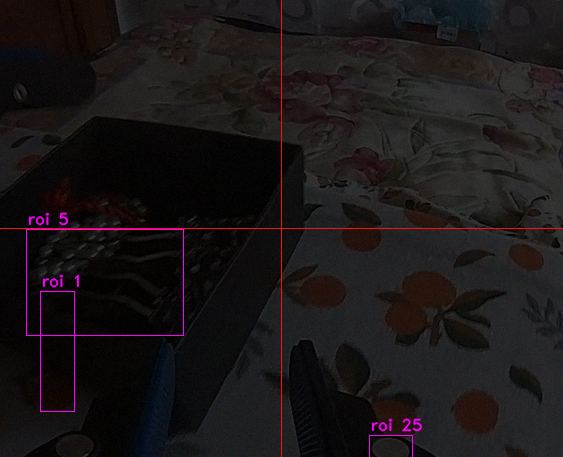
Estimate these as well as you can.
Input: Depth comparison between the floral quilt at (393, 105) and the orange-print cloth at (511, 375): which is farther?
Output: The farther one is the floral quilt.
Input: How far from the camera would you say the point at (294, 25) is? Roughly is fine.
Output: I'd say 78 inches.
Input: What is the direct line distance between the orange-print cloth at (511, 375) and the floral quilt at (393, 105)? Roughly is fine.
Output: About 35 inches.
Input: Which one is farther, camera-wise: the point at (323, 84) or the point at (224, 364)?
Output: the point at (323, 84)
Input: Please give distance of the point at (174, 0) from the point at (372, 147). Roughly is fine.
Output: Roughly 64 inches.
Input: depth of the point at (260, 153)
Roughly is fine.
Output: 9 inches or so.
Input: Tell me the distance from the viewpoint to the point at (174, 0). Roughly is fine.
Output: That's 81 inches.
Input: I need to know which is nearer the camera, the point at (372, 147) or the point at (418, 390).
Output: Looks like the point at (418, 390).
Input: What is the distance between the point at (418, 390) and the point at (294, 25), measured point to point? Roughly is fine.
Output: Straight line: 80 inches.
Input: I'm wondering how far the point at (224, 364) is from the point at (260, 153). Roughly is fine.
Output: ~4 inches
